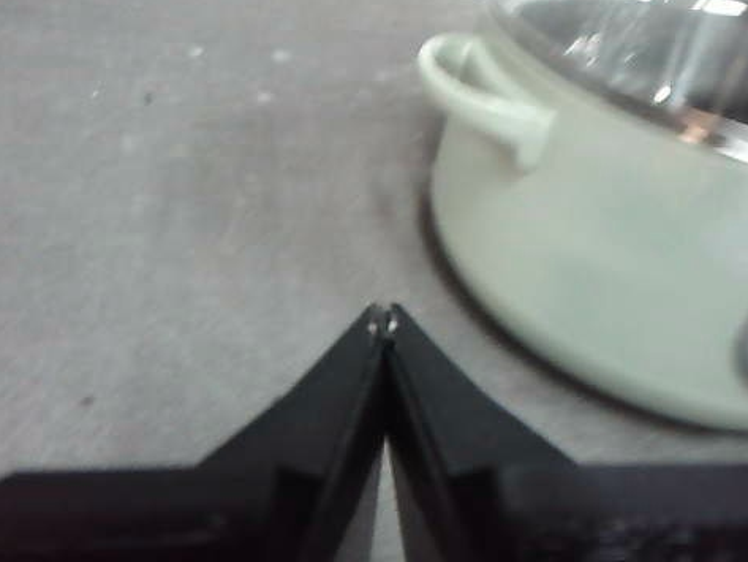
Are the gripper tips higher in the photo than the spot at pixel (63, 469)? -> yes
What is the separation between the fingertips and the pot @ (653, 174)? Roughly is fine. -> 152 mm
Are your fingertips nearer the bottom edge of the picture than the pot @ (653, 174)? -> yes
